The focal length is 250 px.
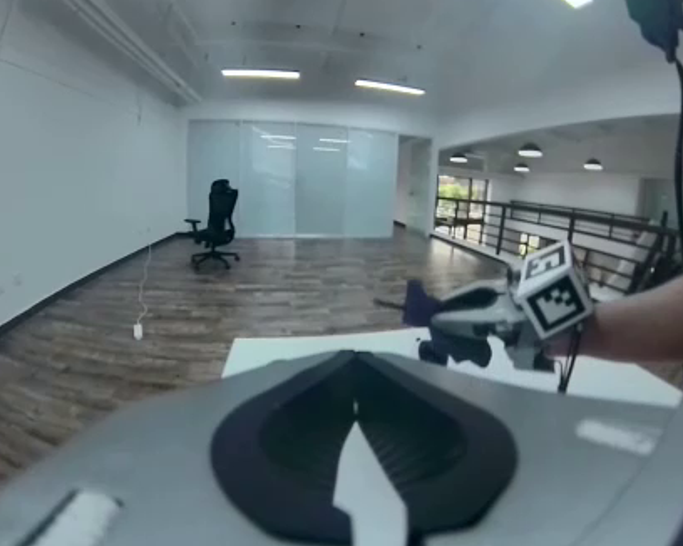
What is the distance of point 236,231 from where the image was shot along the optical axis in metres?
4.486

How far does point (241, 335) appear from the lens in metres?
1.782

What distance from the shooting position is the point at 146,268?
270.2 centimetres

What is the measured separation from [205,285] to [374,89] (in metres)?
4.565

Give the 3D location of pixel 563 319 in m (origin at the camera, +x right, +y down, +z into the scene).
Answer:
(0.236, 0.058, 0.221)

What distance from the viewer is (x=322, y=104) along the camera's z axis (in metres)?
4.049

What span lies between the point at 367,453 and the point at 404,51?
4.919 meters

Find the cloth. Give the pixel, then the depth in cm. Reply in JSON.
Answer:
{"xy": [412, 303], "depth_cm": 34.8}

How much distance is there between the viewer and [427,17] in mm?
2301

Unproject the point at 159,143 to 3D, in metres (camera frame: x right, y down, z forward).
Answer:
(-2.910, -1.949, 3.165)

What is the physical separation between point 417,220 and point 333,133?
2.643 m

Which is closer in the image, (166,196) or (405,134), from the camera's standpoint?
(166,196)

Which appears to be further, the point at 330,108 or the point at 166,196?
the point at 330,108

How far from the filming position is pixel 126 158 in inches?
98.37

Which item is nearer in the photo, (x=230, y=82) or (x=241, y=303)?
(x=241, y=303)

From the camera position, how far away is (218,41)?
2605 mm

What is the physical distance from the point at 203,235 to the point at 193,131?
252.6cm

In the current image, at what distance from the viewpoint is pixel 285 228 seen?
4.661 meters
